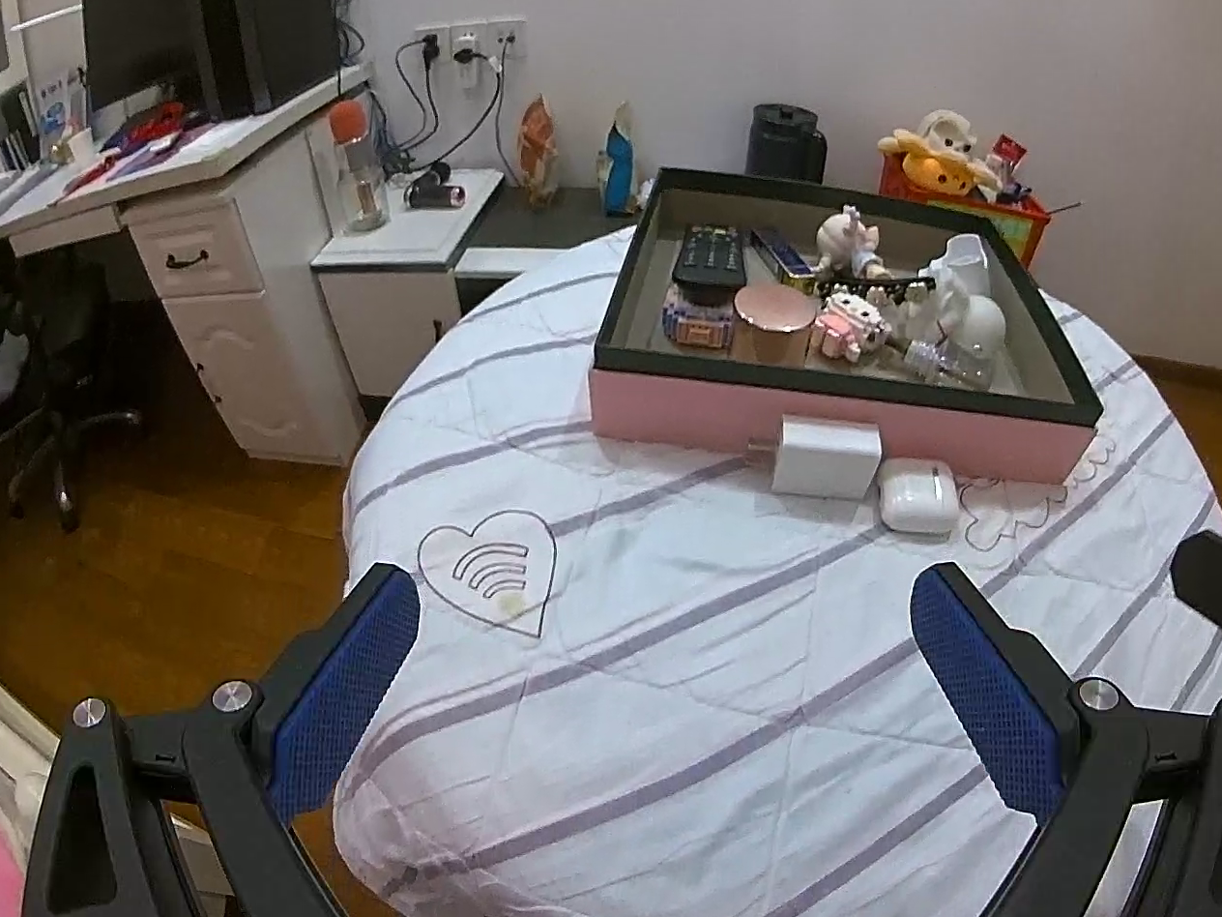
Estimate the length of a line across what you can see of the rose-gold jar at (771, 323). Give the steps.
Physical size ≈ 3.9 cm
Edges: (739, 322), (811, 325)
Apparent size = √((811 - 739)² + (325 - 322)²) = 72 px
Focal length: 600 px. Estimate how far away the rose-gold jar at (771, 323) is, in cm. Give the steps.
Depth = focal length · physical size / apparent size = 600 · 3.9 / 72 = 32.5 cm
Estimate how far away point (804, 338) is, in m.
0.314
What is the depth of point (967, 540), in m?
0.274
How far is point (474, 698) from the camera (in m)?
0.211
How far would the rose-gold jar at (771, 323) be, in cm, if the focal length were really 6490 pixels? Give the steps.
Depth = focal length · physical size / apparent size = 6490 · 3.9 / 72 = 351.5 cm
